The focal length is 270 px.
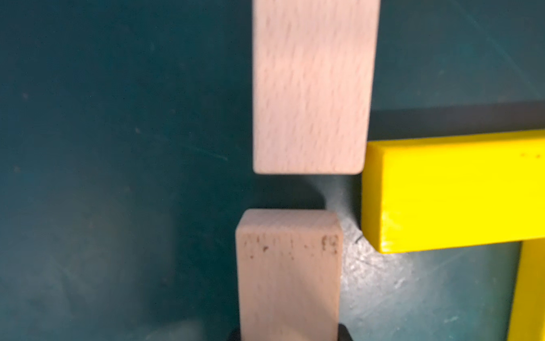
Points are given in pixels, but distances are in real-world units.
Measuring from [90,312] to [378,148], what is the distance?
103mm

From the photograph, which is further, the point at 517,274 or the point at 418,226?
the point at 517,274

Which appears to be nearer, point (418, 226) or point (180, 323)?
point (418, 226)

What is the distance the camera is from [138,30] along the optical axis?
0.232ft

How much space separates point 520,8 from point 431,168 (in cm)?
4.9

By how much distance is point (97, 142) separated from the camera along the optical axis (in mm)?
78

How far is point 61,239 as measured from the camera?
3.38 inches

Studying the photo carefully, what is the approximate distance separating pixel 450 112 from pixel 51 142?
0.378 ft

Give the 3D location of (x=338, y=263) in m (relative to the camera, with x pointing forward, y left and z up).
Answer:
(0.073, -0.018, -0.024)

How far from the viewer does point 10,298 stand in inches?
3.57

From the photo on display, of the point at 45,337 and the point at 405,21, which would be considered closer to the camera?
the point at 405,21

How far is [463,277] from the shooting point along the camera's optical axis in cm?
9.5

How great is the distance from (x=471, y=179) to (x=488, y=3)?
46 millimetres

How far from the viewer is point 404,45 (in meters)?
0.07

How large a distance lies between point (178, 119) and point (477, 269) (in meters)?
0.11

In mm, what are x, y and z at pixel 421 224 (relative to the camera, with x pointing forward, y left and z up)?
(75, -43, -15)

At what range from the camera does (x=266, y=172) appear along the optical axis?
0.07 m

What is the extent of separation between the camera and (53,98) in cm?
7.5

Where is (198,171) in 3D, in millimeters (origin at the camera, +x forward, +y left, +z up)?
(81, 22, 0)

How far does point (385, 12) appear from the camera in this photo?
0.07 m

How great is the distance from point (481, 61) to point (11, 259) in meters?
0.15
